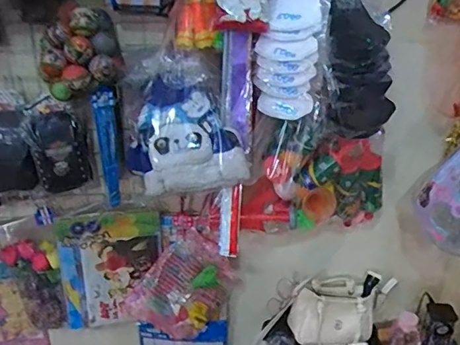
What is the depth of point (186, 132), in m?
0.843
